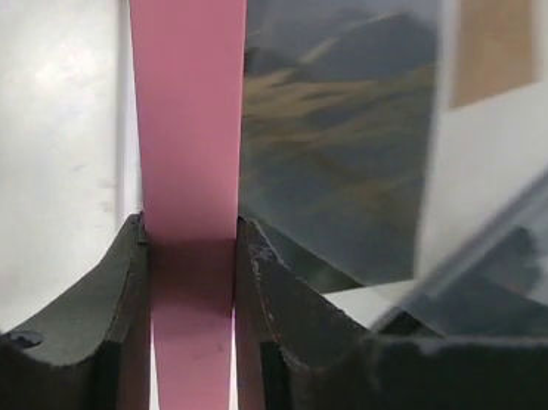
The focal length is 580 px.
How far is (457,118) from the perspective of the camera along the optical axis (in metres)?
0.541

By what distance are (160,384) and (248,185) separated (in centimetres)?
28.5

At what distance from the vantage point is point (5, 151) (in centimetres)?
34.3

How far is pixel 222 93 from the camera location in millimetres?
116

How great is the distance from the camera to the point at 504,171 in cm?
59.0

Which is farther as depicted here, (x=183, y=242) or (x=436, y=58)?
(x=436, y=58)

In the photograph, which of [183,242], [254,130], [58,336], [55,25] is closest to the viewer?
[58,336]

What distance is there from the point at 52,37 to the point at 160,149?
0.267 m

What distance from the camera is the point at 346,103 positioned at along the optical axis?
472mm

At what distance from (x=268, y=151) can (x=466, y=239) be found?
0.244m

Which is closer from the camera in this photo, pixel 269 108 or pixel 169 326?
pixel 169 326

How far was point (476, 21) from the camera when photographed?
0.528 metres

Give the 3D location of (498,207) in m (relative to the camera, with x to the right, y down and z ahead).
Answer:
(0.218, 0.001, 0.598)

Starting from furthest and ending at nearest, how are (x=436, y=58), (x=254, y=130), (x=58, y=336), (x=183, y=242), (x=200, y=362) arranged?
(x=436, y=58) > (x=254, y=130) > (x=200, y=362) > (x=183, y=242) > (x=58, y=336)

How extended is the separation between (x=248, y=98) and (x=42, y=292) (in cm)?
19.9

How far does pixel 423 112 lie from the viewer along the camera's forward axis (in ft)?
1.697

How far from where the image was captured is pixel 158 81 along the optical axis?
0.112 meters

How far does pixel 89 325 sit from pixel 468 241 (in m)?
0.549

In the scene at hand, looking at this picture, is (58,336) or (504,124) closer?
(58,336)

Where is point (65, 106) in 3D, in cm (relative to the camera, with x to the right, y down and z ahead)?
(-13.4, -6.3, 35.7)

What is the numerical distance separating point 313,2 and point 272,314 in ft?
1.273

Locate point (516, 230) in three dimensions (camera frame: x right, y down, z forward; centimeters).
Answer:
(24.2, 2.5, 61.9)

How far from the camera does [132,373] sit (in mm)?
95
